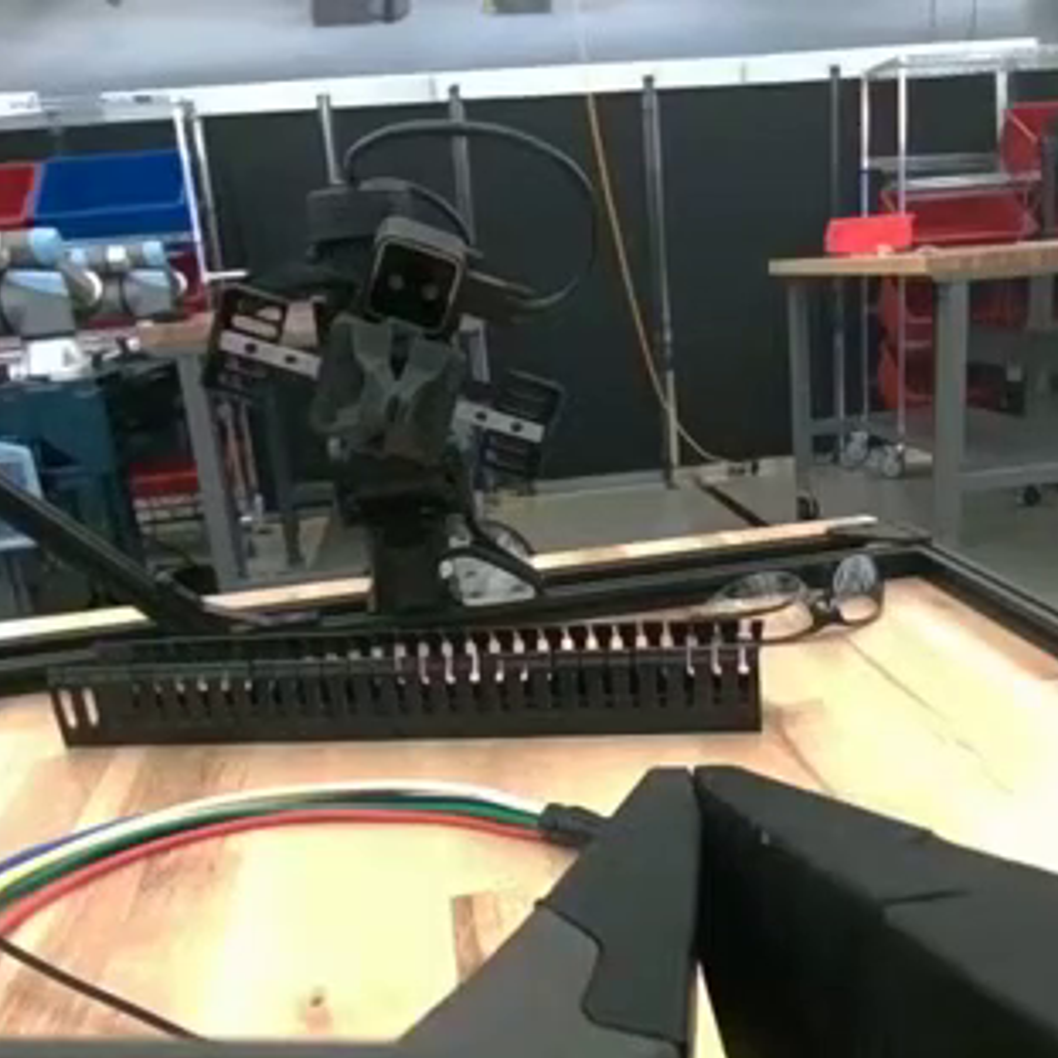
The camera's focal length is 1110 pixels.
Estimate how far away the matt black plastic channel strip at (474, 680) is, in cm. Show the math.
True size ≈ 40.4 cm
Edge pixels: (52, 690), (756, 674)
Size in pixels = √((756 − 52)² + (690 − 674)²) = 704 px
Depth = focal length × true size / size in pixels = 1110 × 40.4 / 704 = 63.7 cm
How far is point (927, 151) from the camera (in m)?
4.688
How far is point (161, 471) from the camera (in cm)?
297.7
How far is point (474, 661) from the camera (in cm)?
60.6
